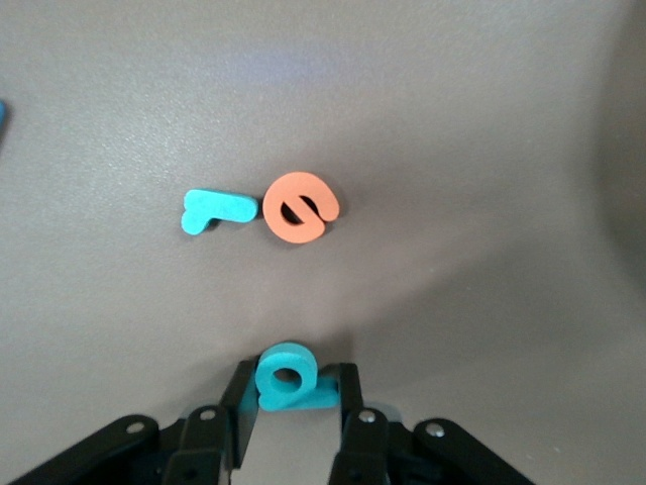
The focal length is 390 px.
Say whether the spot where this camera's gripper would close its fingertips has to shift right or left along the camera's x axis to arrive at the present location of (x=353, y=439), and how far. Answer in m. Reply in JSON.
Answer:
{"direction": "right", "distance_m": 0.019}

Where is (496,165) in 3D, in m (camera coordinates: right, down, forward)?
(0.065, -0.030, 0.148)

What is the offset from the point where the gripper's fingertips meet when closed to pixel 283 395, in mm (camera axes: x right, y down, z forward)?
(-6, 0, -11)

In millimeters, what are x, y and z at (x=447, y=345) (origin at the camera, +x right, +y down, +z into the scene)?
(51, 42, 161)

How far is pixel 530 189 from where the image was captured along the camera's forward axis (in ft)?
0.492

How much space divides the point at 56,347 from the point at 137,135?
0.299 feet

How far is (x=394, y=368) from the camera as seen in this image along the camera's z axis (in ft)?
0.533

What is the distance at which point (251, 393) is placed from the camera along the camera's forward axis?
0.149 metres

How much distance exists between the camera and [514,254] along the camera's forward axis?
0.508 ft

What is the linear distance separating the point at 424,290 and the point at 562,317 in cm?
6.0

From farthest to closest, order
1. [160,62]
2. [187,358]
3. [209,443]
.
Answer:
[187,358]
[160,62]
[209,443]

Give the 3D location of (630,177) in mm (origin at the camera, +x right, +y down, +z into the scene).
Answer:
(118, -26, 150)

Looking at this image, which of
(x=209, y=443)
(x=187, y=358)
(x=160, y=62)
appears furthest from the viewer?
(x=187, y=358)

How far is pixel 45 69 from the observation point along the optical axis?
13.6 centimetres

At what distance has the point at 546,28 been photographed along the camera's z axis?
13.9 cm

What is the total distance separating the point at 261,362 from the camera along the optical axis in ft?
0.496

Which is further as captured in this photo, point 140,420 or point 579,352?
point 579,352

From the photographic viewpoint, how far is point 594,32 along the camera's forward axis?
14.0 cm

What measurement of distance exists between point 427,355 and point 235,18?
0.147m

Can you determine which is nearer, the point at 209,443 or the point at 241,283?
the point at 209,443

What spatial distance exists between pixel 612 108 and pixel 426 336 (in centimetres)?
11.2

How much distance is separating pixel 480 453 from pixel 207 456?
0.069 m

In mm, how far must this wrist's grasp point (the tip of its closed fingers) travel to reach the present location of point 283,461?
36

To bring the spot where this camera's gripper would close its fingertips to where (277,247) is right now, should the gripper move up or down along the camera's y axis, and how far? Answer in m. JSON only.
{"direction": "up", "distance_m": 0.059}

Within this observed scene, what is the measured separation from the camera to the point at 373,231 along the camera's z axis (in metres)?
0.151

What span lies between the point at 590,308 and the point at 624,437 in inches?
2.55
